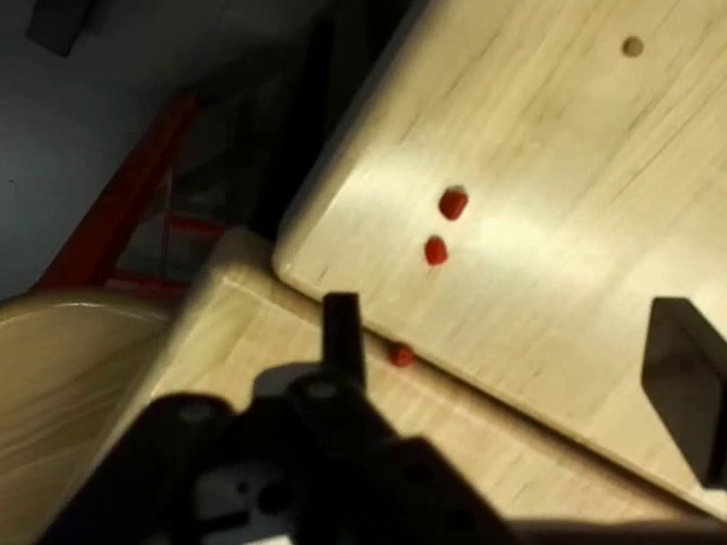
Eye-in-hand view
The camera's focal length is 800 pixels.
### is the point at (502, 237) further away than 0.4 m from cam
Nope

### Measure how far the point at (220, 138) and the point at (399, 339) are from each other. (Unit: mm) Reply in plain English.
Between the point at (220, 138) and the point at (399, 339), the distance is 1063 mm.

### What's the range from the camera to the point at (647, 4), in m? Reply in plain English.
From the lens, the point at (647, 4) is about 0.233 m away.

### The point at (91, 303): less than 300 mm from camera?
Nope

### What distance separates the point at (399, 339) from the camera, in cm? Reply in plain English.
The point at (399, 339) lies at roughly 27.7 cm from the camera.

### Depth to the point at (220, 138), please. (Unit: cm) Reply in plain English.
From where the picture was taken, the point at (220, 138) is about 128.5 cm away.

